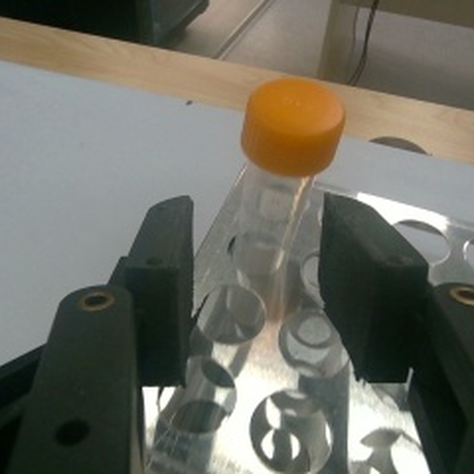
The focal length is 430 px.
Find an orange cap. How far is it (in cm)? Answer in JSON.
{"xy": [295, 113], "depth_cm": 8.8}
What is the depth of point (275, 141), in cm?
8.7
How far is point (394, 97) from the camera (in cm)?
36.0
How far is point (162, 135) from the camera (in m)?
0.288
